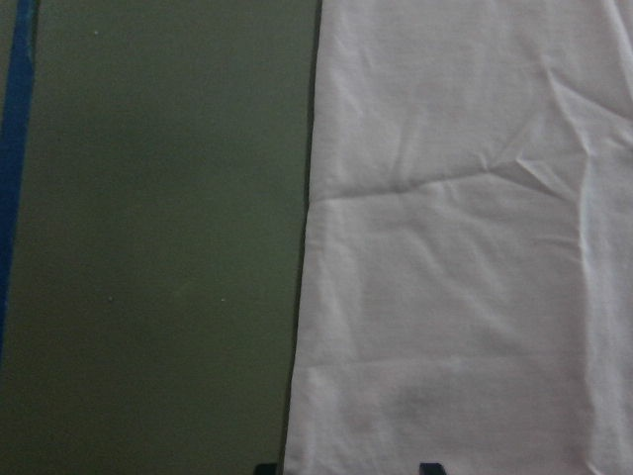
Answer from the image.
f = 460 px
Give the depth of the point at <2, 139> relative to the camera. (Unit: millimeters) That's 170 millimeters.
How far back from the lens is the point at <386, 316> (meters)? The camera is 0.17 meters from the point at <386, 316>.
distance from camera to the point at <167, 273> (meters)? Estimated at 0.16 meters.
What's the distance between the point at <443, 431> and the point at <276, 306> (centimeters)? Approximately 7 centimeters.
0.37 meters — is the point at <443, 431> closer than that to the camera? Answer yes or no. Yes
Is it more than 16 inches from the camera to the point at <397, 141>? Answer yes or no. No
